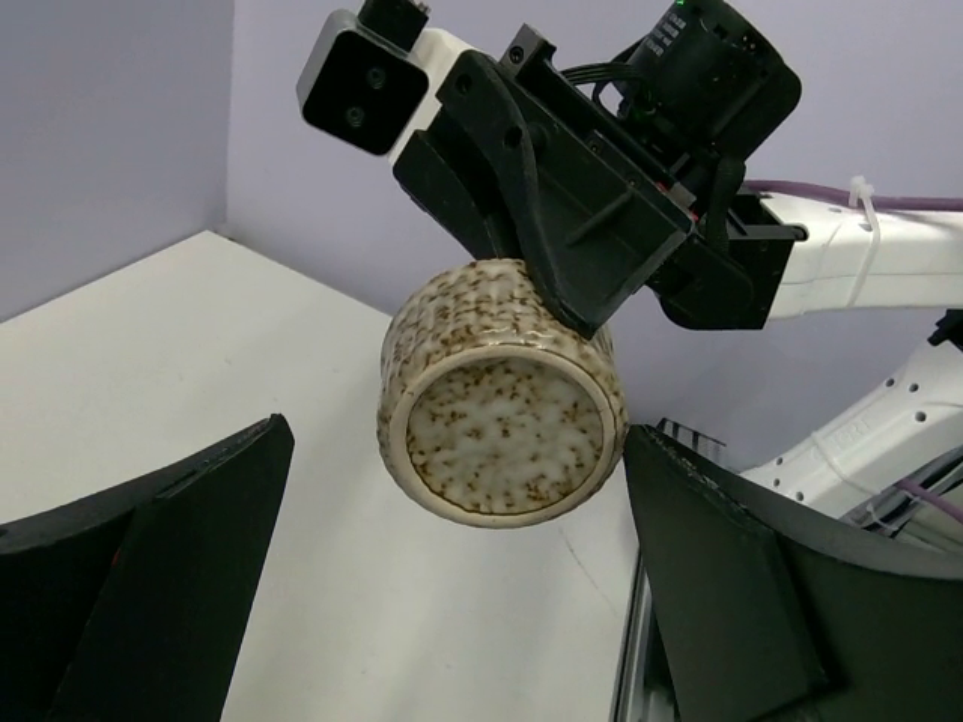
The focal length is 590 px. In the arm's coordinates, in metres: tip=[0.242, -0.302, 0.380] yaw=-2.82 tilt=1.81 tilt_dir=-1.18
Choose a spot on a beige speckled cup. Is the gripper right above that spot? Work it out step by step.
Beige speckled cup: at (503, 420)
Where the gripper would land: (456, 434)
Gap right in the picture ≈ 0.010 m
Gap up in the picture ≈ 0.001 m
Picture right, in the arm's axes = (cos(yaw), sin(yaw)) = (cos(-2.82), sin(-2.82)) = (-0.949, -0.316)
Picture up, in the arm's axes = (-sin(yaw), cos(yaw)) = (0.316, -0.949)
Move = gap right × picture right + gap up × picture up = 0.010 × (-0.949, -0.316) + 0.001 × (0.316, -0.949) = (-0.009, -0.004) m
New position = tip + move = (0.242, -0.302) + (-0.009, -0.004) = (0.233, -0.306) m
Length of the move = √((-0.009)² + (-0.004)²) = 0.010 m
Lined up (within 0.02 m)? 0.010 < 0.02, so yes
